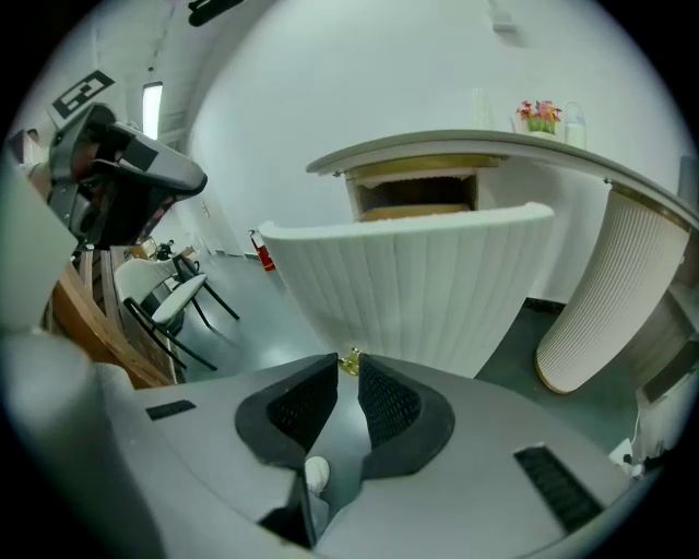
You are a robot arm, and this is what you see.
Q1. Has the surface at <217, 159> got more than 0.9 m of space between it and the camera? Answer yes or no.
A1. Yes.

